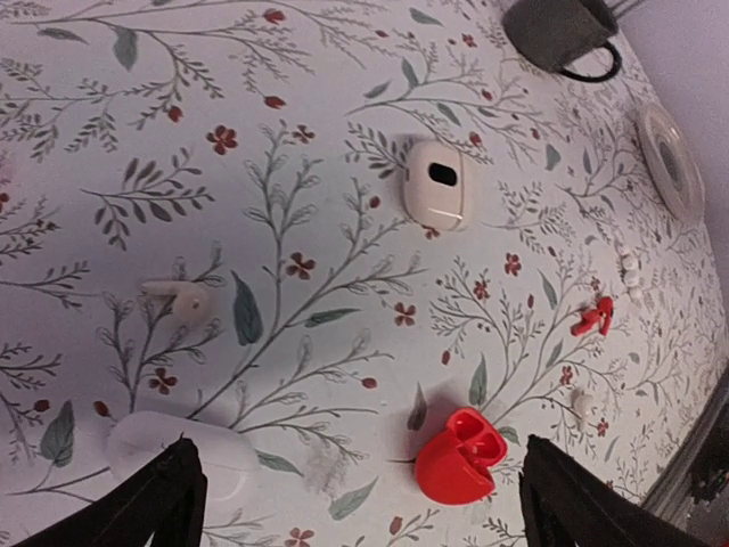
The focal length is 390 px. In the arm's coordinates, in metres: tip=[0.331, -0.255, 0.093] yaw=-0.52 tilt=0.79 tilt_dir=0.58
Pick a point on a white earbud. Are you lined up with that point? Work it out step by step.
White earbud: at (190, 307)
Where the gripper would land if lowered straight down: (284, 419)
Gap right in the image ~ -0.045 m
Gap up in the image ~ 0.051 m
Image right, in the arm's axes = (cos(yaw), sin(yaw)) = (cos(-0.52), sin(-0.52)) = (0.868, -0.497)
Image up, in the arm's axes = (-sin(yaw), cos(yaw)) = (0.497, 0.868)
Move = gap right * image right + gap up * image up = -0.045 * (0.868, -0.497) + 0.051 * (0.497, 0.868) = (-0.014, 0.067) m
New position = tip + move = (0.331, -0.255) + (-0.014, 0.067) = (0.317, -0.188) m
Distance to move = sqrt((-0.014)**2 + 0.067**2) = 0.068 m
Lined up (within 0.02 m)? 0.068 >= 0.02, so no
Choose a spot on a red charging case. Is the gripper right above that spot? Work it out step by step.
Red charging case: at (453, 462)
Where the gripper would land if lowered straight down: (284, 419)
Gap right in the image ~ 0.077 m
Gap up in the image ~ -0.023 m
Image right, in the arm's axes = (cos(yaw), sin(yaw)) = (cos(-0.52), sin(-0.52)) = (0.868, -0.497)
Image up, in the arm's axes = (-sin(yaw), cos(yaw)) = (0.497, 0.868)
Move = gap right * image right + gap up * image up = 0.077 * (0.868, -0.497) + (-0.023) * (0.497, 0.868) = (0.055, -0.058) m
New position = tip + move = (0.331, -0.255) + (0.055, -0.058) = (0.386, -0.313) m
Distance to move = sqrt(0.055**2 + (-0.058)**2) = 0.080 m
Lined up (within 0.02 m)? 0.080 >= 0.02, so no
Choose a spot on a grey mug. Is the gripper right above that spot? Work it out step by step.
Grey mug: at (553, 33)
Where the gripper would land if lowered straight down: (284, 419)
Gap right in the image ~ 0.210 m
Gap up in the image ~ 0.302 m
Image right, in the arm's axes = (cos(yaw), sin(yaw)) = (cos(-0.52), sin(-0.52)) = (0.868, -0.497)
Image up, in the arm's axes = (-sin(yaw), cos(yaw)) = (0.497, 0.868)
Move = gap right * image right + gap up * image up = 0.210 * (0.868, -0.497) + 0.302 * (0.497, 0.868) = (0.332, 0.158) m
New position = tip + move = (0.331, -0.255) + (0.332, 0.158) = (0.663, -0.097) m
Distance to move = sqrt(0.332**2 + 0.158**2) = 0.368 m
Lined up (within 0.02 m)? 0.368 >= 0.02, so no
